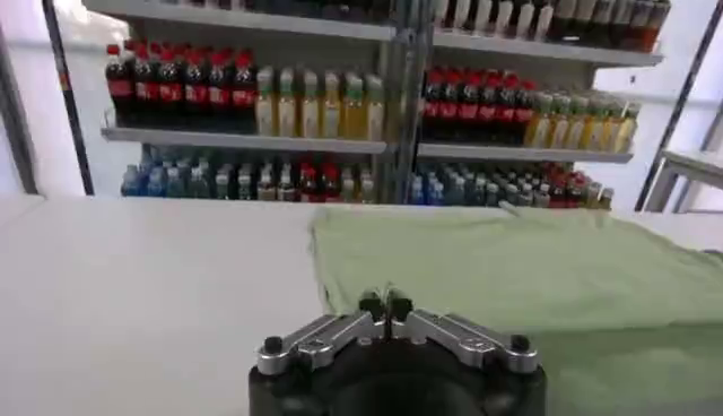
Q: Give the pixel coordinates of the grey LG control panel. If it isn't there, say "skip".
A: skip
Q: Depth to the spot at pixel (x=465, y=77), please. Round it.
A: Approx. 1.3 m.
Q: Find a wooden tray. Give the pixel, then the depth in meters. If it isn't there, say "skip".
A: skip
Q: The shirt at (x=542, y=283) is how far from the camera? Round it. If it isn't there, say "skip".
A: Approx. 0.4 m.
